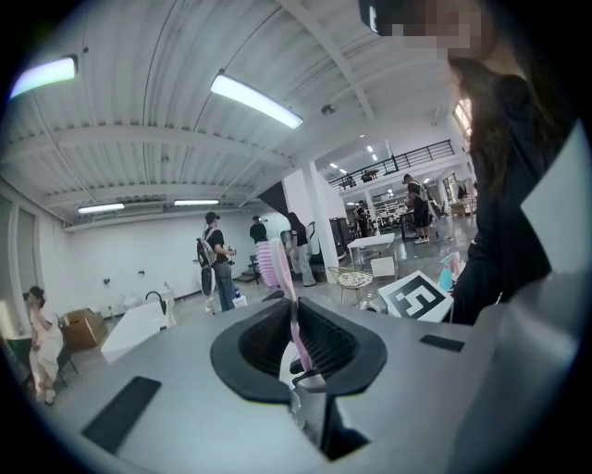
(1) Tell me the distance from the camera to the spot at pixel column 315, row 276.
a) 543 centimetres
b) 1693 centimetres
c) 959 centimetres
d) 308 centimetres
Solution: d)
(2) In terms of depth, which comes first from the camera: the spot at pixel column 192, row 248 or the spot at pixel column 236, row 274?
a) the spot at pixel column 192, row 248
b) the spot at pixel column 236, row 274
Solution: a)
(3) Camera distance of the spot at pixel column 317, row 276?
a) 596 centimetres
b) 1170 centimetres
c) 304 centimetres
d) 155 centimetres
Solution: c)
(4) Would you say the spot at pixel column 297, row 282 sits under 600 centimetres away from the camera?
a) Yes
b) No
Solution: a)
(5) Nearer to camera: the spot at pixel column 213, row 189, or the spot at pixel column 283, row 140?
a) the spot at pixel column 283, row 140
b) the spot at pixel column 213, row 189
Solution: a)
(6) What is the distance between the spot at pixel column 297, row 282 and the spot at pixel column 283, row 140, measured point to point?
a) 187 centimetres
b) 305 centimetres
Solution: b)
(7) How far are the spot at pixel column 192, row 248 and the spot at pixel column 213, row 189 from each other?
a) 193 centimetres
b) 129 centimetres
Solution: a)
